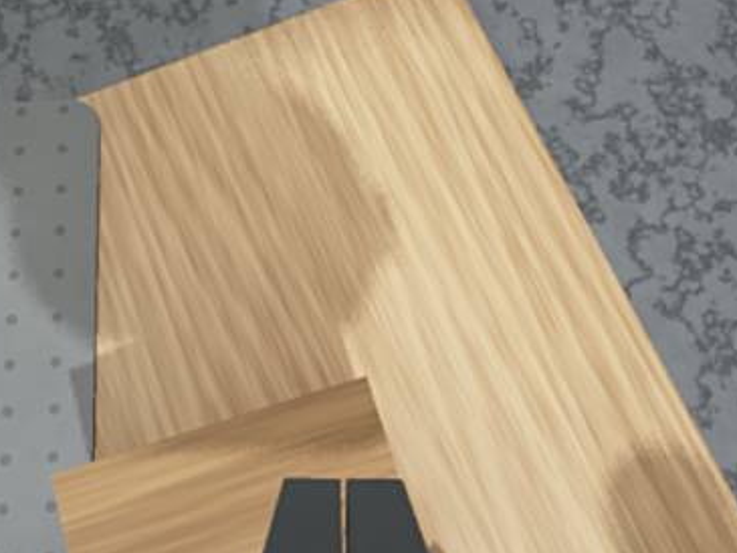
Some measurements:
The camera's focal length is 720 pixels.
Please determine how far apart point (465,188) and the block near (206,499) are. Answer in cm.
11.3

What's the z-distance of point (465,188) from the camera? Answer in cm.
21.2

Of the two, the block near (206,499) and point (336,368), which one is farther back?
point (336,368)

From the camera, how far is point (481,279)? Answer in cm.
20.6

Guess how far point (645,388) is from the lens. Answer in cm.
20.2

